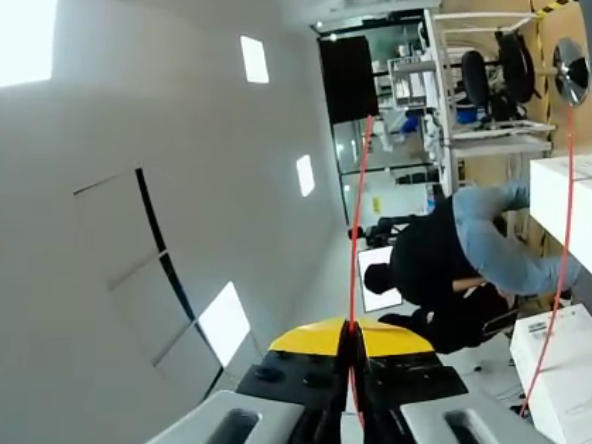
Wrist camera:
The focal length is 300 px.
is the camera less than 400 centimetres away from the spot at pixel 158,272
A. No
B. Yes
B
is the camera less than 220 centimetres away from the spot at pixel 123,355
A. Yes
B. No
A
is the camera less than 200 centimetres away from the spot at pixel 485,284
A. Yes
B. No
A
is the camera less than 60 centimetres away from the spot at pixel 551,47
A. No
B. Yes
A
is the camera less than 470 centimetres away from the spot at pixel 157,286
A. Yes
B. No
A
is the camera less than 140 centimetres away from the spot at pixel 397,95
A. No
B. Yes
A
